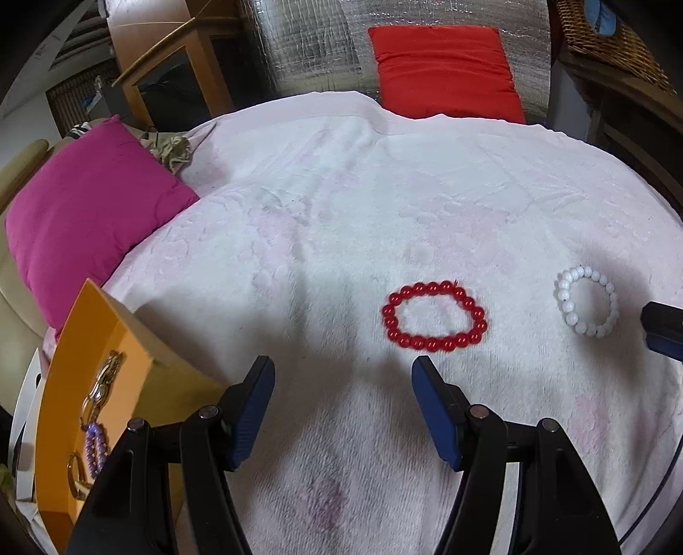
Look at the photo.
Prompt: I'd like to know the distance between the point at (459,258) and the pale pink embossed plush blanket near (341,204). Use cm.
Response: Somewhere around 13.2cm.

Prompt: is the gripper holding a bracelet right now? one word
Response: No

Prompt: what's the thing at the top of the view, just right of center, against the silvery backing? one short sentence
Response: It's a red cushion.

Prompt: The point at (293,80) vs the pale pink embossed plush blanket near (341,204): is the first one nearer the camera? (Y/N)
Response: N

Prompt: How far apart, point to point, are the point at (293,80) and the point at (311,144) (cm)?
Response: Roughly 59.5cm.

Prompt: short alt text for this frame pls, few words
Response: Gripper over beaded bracelets on a blanket

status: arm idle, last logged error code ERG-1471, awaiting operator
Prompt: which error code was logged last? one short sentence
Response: The last logged error code was ERG-1471.

